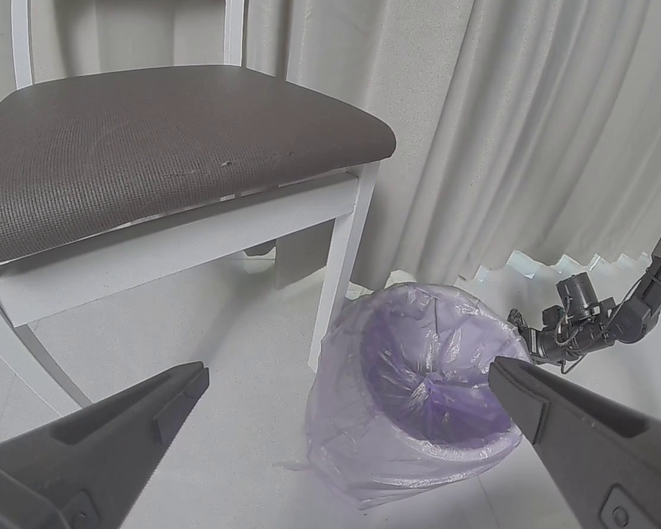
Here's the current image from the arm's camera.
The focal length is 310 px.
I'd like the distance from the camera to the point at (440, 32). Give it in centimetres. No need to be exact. 36
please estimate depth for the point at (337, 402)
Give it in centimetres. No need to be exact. 30
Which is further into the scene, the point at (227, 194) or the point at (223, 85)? point at (223, 85)
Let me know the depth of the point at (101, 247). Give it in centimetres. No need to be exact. 16
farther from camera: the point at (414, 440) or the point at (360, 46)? point at (360, 46)
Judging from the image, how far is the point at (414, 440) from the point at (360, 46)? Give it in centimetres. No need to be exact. 51
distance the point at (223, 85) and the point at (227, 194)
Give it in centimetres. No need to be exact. 20
